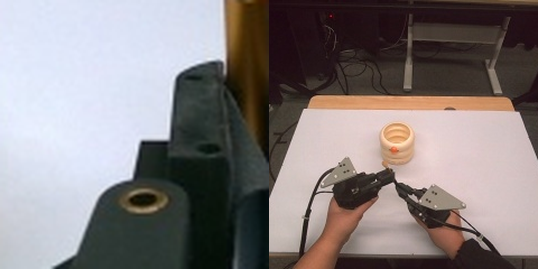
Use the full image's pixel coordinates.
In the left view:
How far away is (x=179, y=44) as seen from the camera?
44.6 cm

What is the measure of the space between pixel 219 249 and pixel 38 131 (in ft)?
0.827

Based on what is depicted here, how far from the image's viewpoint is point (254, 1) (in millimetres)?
94

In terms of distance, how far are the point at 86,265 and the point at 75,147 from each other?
0.257 meters

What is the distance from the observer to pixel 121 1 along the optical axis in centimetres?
49.0

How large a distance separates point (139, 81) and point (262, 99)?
28.6 centimetres

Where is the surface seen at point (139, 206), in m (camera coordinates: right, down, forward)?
(0.001, 0.009, 0.073)

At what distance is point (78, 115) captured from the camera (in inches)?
13.52

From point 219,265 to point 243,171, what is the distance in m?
0.015

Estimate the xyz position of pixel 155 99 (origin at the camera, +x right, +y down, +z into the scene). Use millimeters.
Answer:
(15, -23, 374)

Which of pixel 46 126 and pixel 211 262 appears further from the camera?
pixel 46 126

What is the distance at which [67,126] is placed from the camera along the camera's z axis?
33.4 cm

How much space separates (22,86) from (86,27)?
101 mm

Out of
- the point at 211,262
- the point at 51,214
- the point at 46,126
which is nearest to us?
the point at 211,262

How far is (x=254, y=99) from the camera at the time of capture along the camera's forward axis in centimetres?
10.5

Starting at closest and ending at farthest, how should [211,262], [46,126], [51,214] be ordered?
[211,262], [51,214], [46,126]

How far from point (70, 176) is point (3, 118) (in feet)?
0.186

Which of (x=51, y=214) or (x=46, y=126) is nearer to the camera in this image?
(x=51, y=214)

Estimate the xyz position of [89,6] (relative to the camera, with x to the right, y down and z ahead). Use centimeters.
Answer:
(-3.6, -10.5, 47.0)

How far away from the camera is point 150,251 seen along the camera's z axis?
0.211 ft

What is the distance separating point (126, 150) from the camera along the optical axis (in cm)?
32.5

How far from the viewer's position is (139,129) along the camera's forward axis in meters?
0.343
